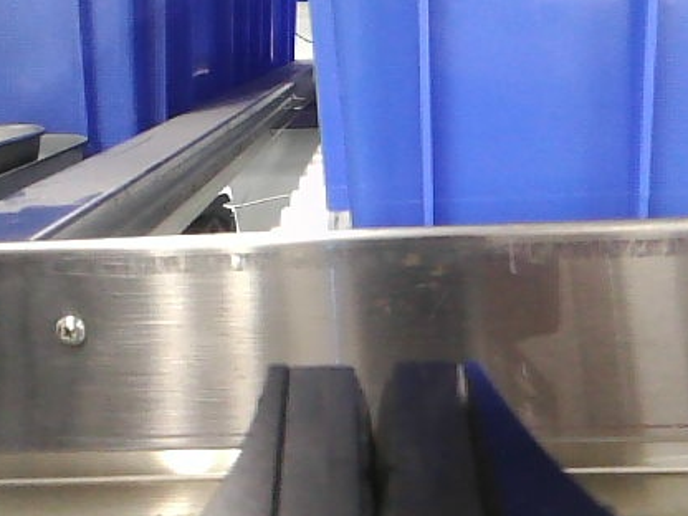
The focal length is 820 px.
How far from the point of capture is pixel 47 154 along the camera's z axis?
447 mm

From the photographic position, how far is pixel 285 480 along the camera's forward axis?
89 mm

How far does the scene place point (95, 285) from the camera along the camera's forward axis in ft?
0.79

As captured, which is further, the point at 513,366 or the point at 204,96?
the point at 204,96

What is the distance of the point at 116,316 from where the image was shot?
241 millimetres

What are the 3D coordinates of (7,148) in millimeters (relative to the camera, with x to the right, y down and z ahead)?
(-167, -55, 410)

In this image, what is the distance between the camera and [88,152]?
491mm

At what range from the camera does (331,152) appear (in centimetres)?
26.0

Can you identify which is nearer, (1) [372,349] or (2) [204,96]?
(1) [372,349]

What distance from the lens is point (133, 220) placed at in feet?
1.15

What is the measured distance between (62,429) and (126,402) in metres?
0.02

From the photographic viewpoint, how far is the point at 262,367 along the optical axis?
0.806 feet

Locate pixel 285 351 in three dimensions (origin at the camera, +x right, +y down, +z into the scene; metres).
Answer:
(-0.017, 0.027, 0.244)

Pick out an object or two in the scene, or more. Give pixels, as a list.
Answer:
- steel band [493,324]

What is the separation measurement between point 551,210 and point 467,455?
169 mm

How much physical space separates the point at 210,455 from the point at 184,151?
204mm

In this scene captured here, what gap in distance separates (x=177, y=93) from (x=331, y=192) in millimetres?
317
